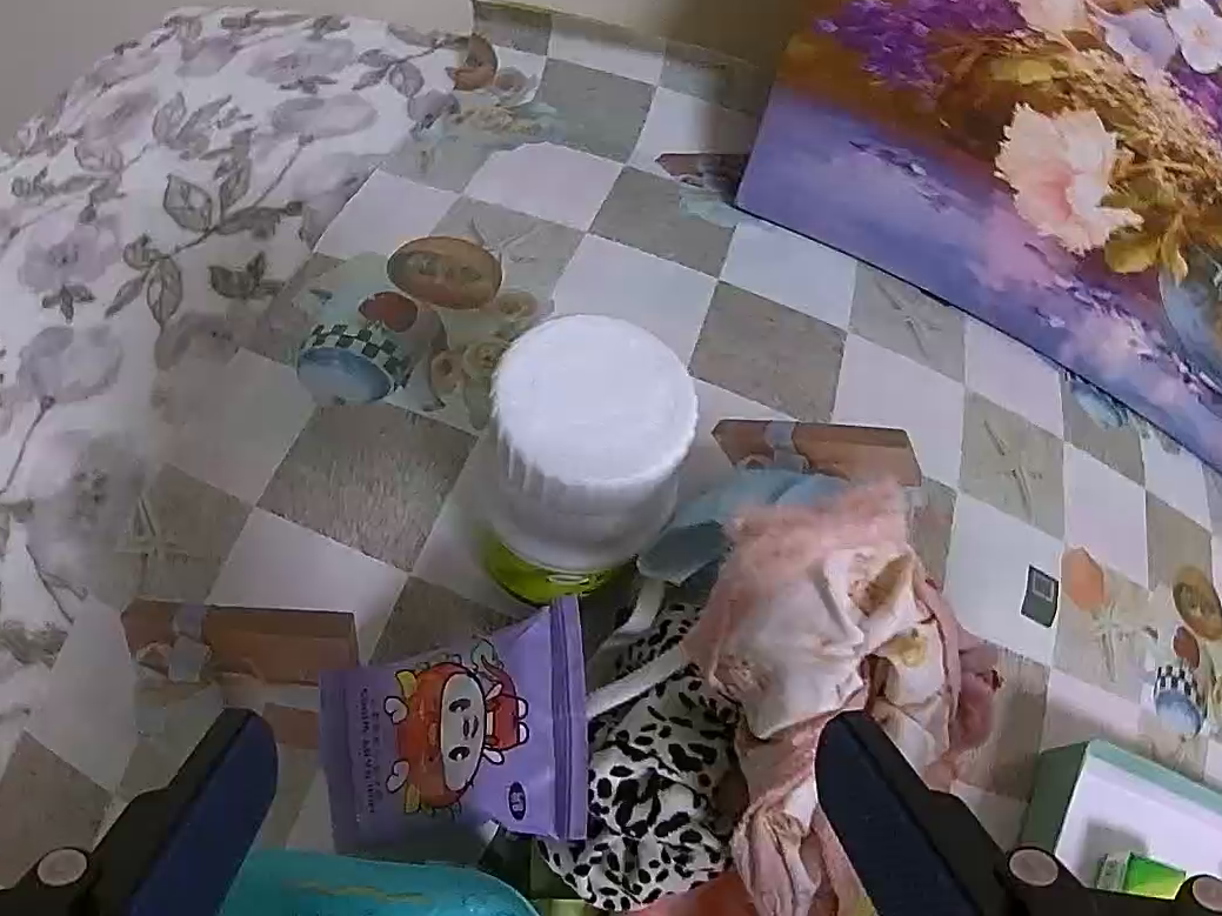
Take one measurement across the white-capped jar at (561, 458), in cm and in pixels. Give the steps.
Real span: about 4.4 cm
Endpoints: (491, 451), (677, 470)
Span in the image = sqrt((677 - 491)^2 + (470 - 451)^2) = 187 px
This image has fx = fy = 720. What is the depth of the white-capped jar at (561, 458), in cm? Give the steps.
Distance from the camera = focal length * real span / span in the image = 720 * 4.4 / 187 = 16.9 cm
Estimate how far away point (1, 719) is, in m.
0.219
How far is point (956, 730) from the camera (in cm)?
17.3
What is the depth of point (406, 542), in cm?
26.1
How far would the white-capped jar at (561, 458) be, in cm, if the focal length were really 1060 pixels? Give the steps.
Distance from the camera = focal length * real span / span in the image = 1060 * 4.4 / 187 = 24.9 cm
